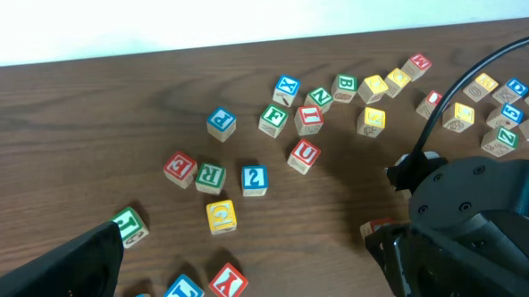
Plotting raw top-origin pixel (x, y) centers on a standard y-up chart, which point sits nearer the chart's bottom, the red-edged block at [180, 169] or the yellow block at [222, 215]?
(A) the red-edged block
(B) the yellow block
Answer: (A)
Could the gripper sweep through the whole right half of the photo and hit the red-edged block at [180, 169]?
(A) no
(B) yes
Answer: (A)
